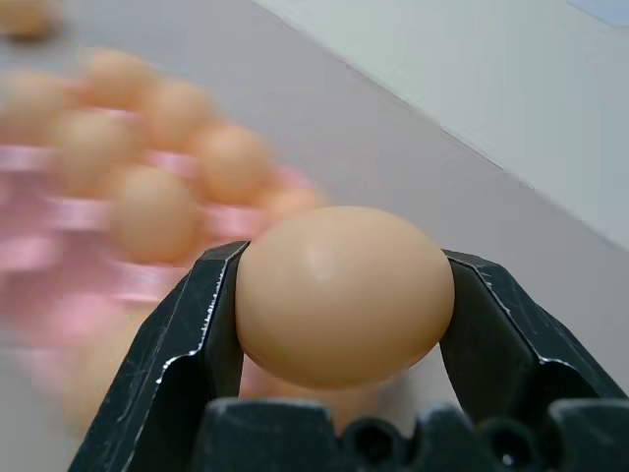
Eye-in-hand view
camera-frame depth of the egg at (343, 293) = 7 centimetres
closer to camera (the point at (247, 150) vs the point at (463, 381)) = the point at (463, 381)
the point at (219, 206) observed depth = 18 centimetres
